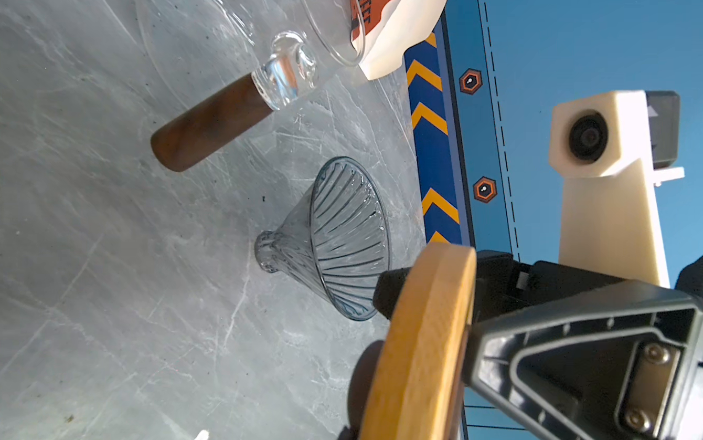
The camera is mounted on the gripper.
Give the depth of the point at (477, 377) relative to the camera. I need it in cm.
9.3 cm.
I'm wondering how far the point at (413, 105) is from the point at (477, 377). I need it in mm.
698 mm.
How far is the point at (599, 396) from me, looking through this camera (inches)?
4.4 in.
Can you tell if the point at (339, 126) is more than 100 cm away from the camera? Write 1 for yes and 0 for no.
0
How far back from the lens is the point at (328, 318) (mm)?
350 mm.
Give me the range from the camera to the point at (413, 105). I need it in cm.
73.5 cm.
